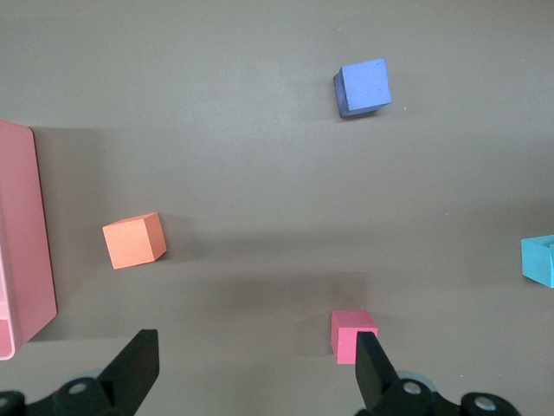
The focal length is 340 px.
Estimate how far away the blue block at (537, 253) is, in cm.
52.5
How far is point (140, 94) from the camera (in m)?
0.492
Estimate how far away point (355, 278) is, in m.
0.543
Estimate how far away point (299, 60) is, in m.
0.491
